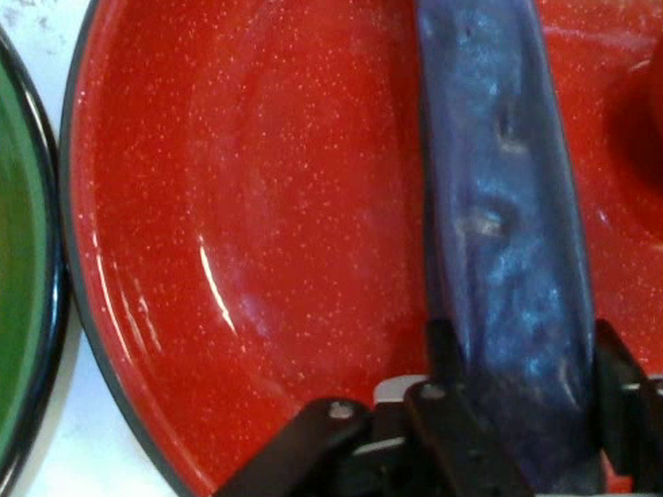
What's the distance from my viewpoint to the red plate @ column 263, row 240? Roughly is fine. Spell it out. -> Twenty-three centimetres.
